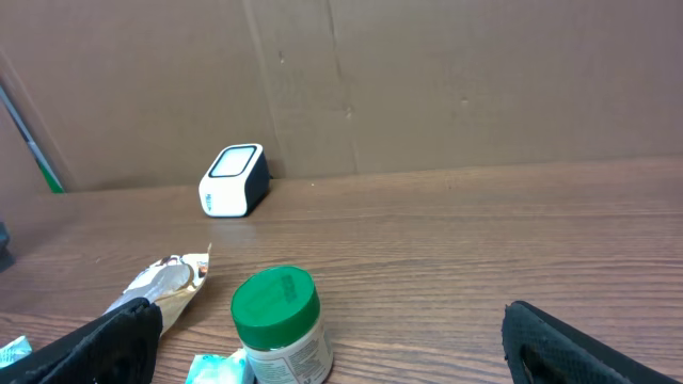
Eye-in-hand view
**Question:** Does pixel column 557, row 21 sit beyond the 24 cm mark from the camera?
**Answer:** Yes.

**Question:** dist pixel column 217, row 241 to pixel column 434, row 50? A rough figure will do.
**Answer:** I'd say 44 cm.

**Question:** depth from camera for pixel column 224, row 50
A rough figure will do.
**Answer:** Maybe 62 cm.

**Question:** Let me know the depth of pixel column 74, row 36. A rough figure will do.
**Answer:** 68 cm from the camera.

